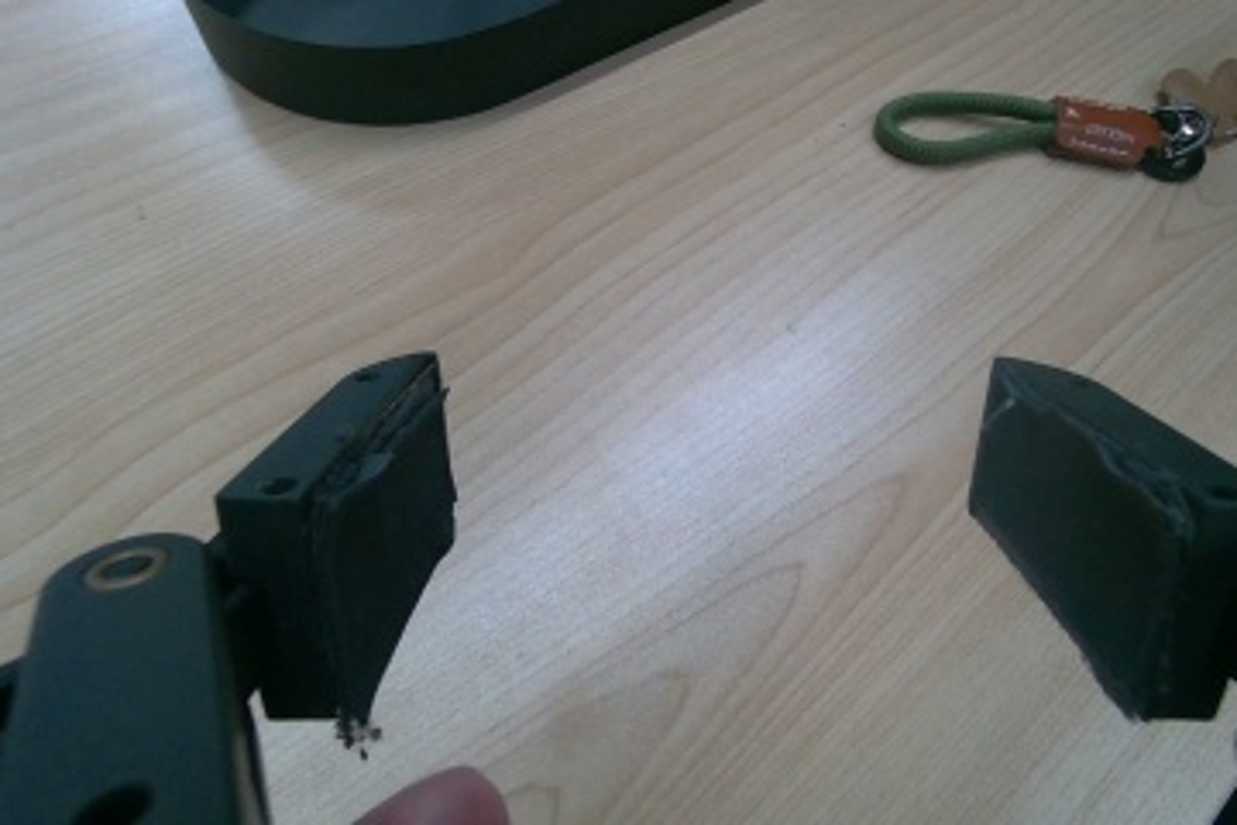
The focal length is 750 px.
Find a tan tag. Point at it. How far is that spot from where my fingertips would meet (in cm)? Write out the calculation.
Where the fingertips would meet: at (699, 380), depth ≈ 10.8 cm
Tan tag: at (1108, 132), depth ≈ 26.2 cm
Ahead = object depth − fingertip depth = 26.2 − 10.8 = 15.4 cm
Right of the fingertips ≈ 15.1 cm
Down from the fingertips ≈ -9.5 cm
Total distance = √(ahead² + right² + down²) = √(15.4² + 15.1² + (-9.5)²) = 23.6 cm
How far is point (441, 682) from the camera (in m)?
0.167
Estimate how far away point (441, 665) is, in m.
0.169
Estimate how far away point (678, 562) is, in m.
0.185
